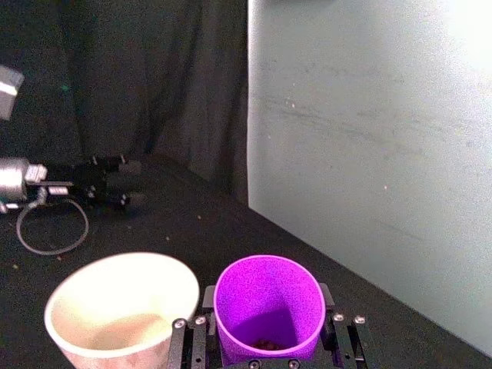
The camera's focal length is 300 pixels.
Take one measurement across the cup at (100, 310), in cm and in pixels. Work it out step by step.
Actual span ~ 12.8 cm
Edge pixels: (44, 310), (194, 310)
Apparent span = 194 - 44 = 150 px
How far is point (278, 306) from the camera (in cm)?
16.5
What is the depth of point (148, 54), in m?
0.838
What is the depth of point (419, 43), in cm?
60.1
